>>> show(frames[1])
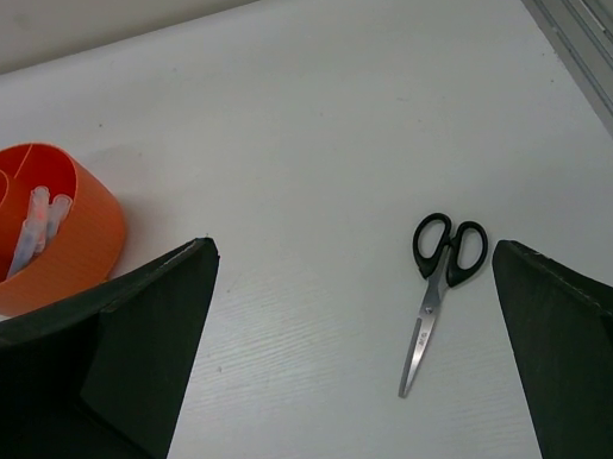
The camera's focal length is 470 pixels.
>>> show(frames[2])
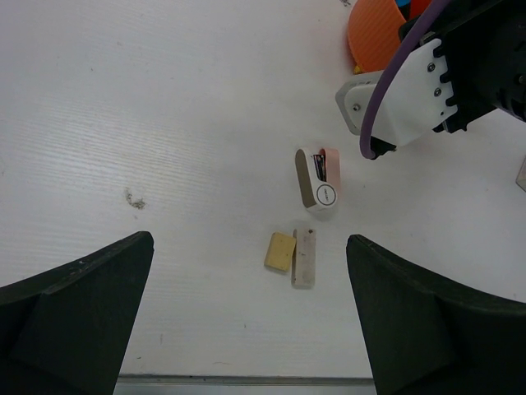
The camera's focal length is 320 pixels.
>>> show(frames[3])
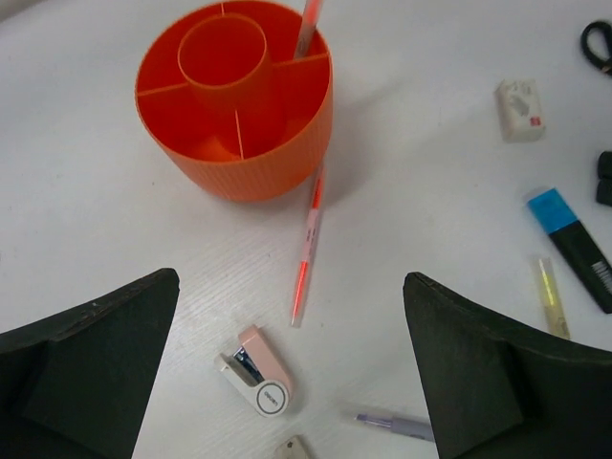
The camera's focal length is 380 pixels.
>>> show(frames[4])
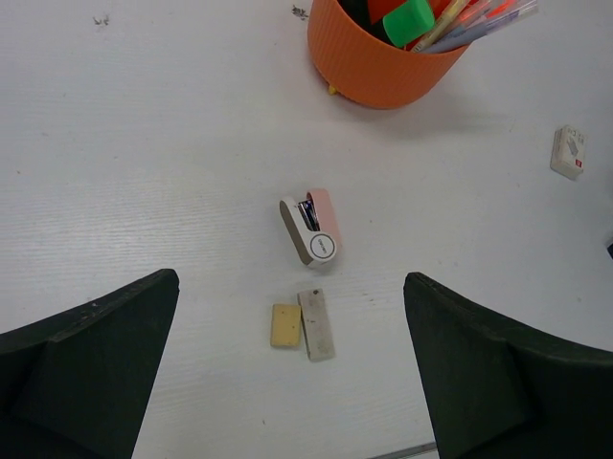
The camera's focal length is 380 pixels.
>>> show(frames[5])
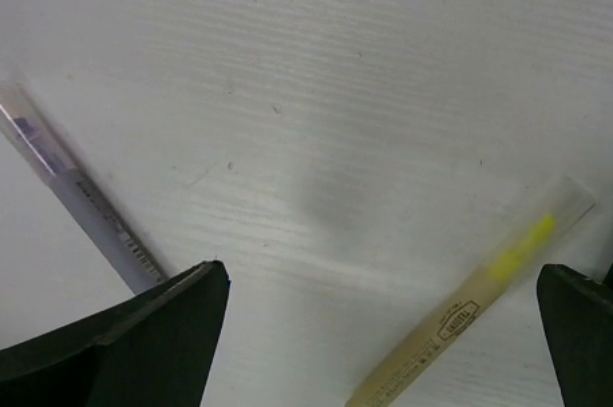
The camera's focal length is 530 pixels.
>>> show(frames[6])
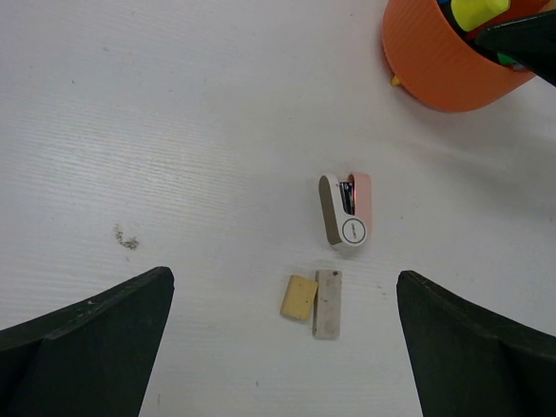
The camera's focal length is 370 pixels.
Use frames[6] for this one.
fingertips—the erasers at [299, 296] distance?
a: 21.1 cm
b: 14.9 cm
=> b
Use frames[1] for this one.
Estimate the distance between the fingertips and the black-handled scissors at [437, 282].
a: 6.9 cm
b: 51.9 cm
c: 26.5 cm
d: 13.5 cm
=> c
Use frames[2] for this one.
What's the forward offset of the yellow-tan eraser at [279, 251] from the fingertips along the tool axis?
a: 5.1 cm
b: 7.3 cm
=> b
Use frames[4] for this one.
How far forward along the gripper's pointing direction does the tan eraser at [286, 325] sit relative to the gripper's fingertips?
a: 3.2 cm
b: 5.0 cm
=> b
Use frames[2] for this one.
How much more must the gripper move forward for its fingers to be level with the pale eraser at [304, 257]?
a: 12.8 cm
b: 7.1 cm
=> b
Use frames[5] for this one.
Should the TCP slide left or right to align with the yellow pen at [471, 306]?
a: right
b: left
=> a
